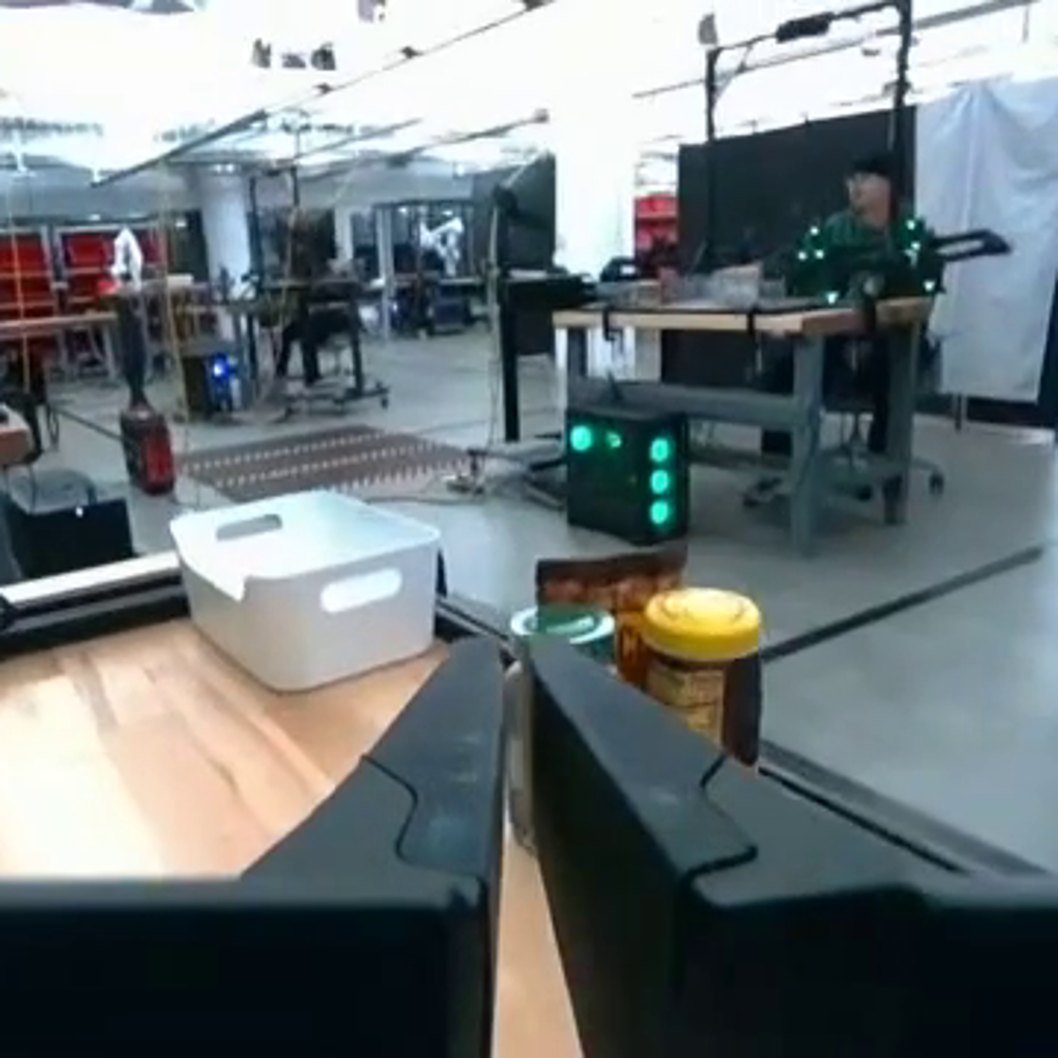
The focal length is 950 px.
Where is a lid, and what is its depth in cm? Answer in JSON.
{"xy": [703, 618], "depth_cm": 39.9}
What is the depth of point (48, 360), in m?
5.096
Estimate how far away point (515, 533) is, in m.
4.031
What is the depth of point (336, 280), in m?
5.373
